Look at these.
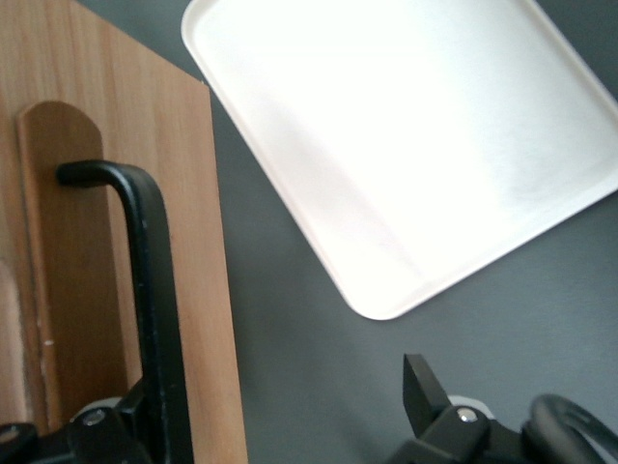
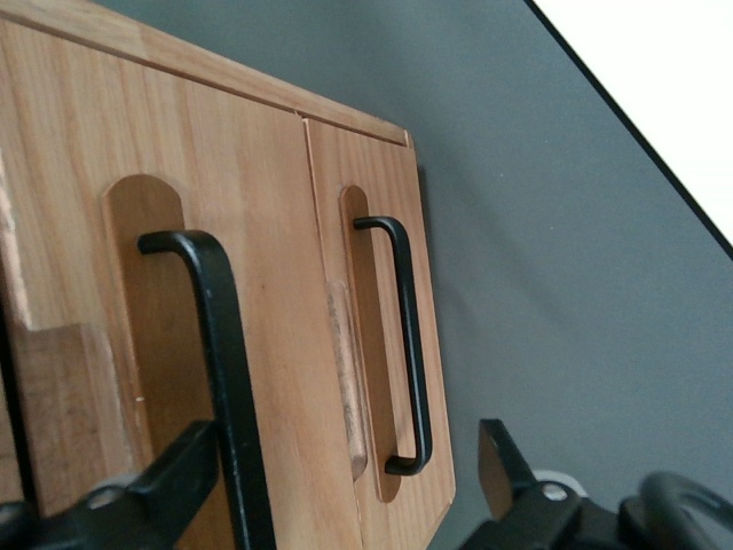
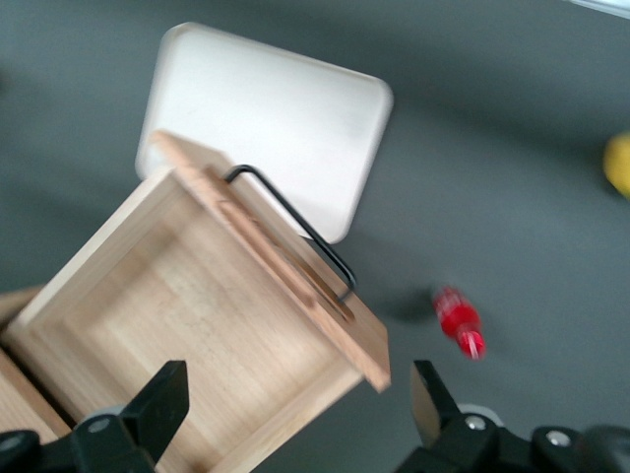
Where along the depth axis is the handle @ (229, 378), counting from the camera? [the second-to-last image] The range from the camera to the handle @ (229, 378) is 140 mm.
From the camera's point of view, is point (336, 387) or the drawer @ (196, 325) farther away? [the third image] Comparing how far the drawer @ (196, 325) and point (336, 387) are from the camera, the farther is the drawer @ (196, 325).
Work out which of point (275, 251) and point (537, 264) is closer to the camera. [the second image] Point (275, 251) and point (537, 264) differ in depth, and the closer of them is point (275, 251).
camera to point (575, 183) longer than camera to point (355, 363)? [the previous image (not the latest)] Yes
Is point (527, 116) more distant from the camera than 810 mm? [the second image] No
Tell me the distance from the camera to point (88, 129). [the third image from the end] Seen from the camera, point (88, 129) lies at a depth of 146 mm.
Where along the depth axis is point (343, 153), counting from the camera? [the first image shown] The distance between the lens and point (343, 153) is 362 mm.
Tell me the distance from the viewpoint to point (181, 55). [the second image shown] Along the camera's viewing axis, point (181, 55) is 179 mm out.
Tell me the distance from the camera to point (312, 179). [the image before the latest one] The distance between the lens and point (312, 179) is 249 mm.
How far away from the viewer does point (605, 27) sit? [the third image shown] As far as I can tell, point (605, 27) is 528 mm from the camera.
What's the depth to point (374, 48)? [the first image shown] The distance between the lens and point (374, 48) is 346 mm.
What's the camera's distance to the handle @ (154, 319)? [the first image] Along the camera's viewing axis, the handle @ (154, 319) is 114 mm out.
